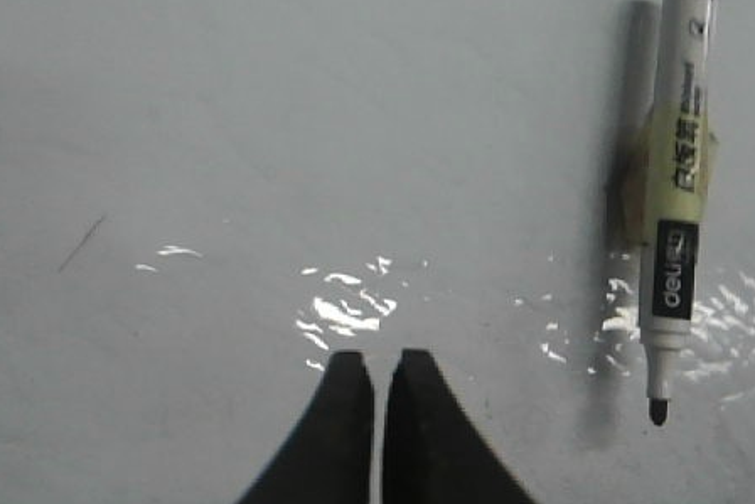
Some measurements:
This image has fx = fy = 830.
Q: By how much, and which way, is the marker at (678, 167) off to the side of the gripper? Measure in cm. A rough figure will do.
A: Roughly 9 cm right.
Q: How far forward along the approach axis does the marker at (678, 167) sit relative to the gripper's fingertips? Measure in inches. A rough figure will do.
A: Close to 5 in.
